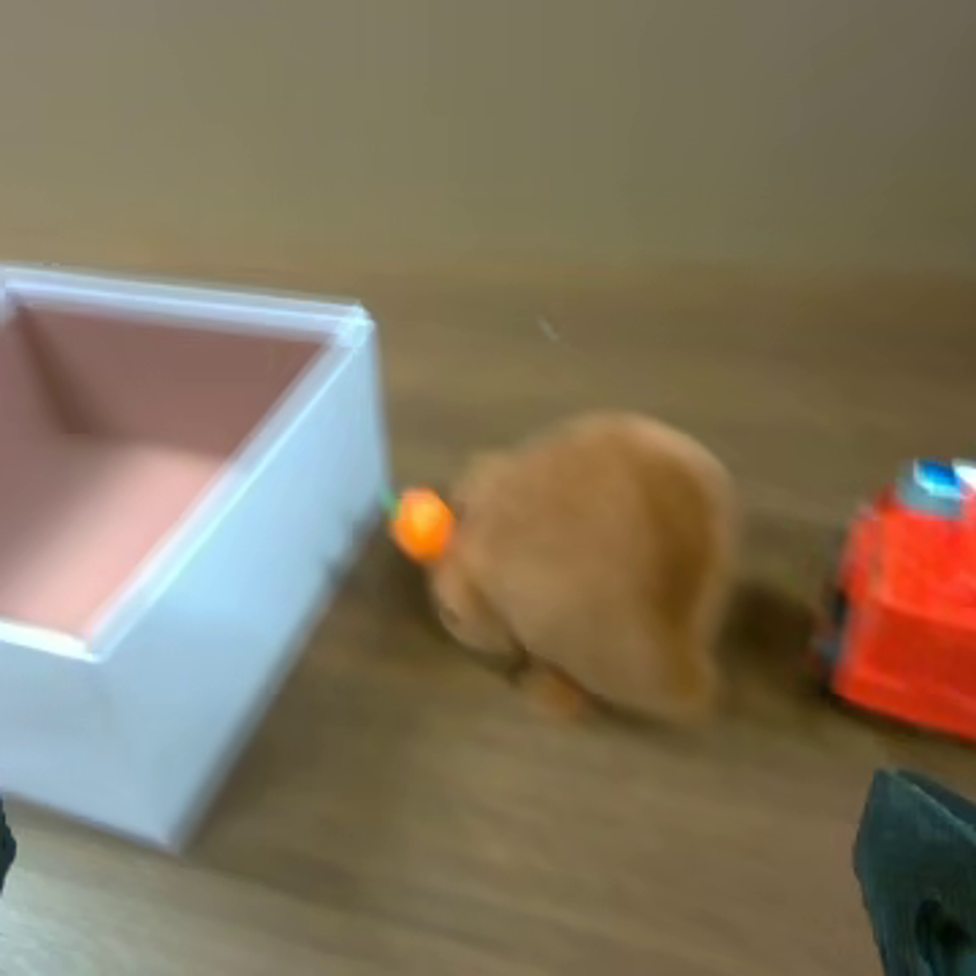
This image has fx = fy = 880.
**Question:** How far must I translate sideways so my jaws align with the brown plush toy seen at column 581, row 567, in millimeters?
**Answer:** 46 millimeters right

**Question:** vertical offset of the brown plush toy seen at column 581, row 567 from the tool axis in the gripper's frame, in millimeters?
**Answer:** 66 millimeters down

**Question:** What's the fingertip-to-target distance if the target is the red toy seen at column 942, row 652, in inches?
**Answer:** 8.6 inches

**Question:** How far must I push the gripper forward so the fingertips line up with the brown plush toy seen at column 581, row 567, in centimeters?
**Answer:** 16.7 centimeters

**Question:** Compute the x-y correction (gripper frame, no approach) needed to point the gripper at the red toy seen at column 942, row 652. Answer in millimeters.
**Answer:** 148 millimeters right and 79 millimeters down

